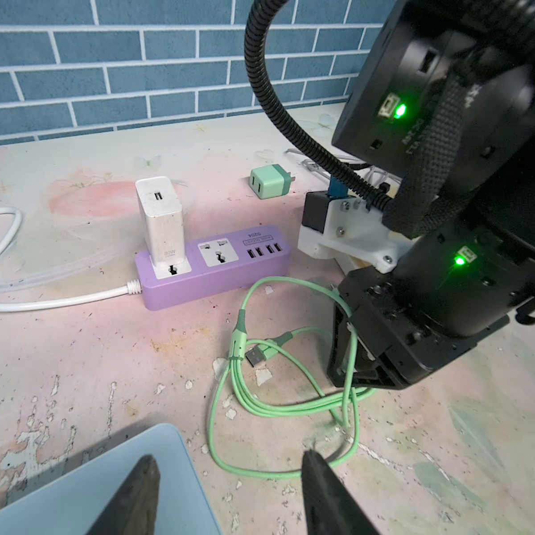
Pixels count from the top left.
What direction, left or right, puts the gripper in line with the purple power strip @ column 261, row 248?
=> right
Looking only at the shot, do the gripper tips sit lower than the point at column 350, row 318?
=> yes
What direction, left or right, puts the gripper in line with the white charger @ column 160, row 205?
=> left
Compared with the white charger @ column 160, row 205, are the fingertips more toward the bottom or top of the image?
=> bottom
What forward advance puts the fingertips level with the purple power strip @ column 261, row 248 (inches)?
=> 9.1
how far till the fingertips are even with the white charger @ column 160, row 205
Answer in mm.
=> 192
